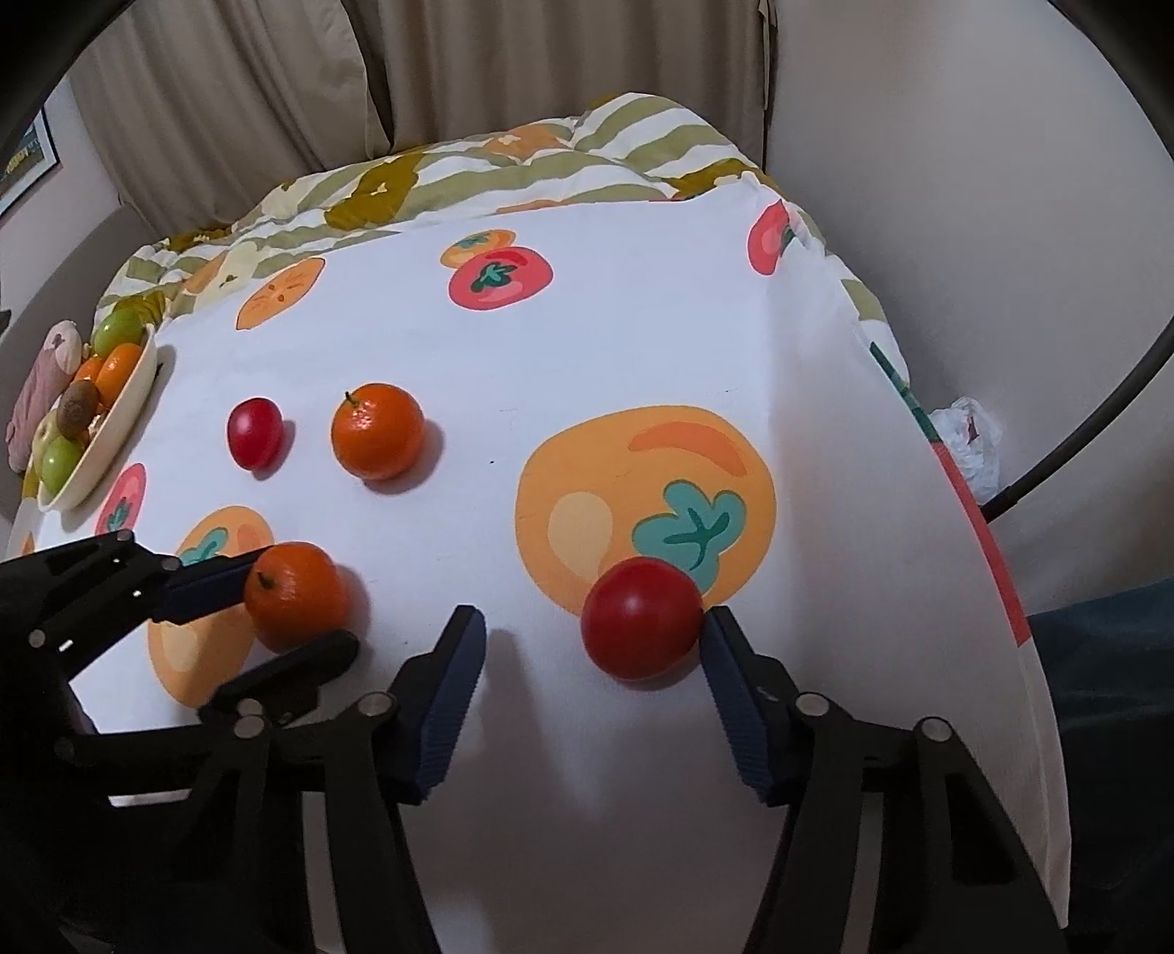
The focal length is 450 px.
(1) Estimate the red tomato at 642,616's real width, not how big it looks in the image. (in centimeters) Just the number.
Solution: 3.1
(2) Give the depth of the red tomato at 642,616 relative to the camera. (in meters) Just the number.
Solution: 0.108
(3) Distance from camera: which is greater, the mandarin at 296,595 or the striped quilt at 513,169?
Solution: striped quilt
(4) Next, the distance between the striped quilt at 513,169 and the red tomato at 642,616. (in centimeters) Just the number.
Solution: 80.4
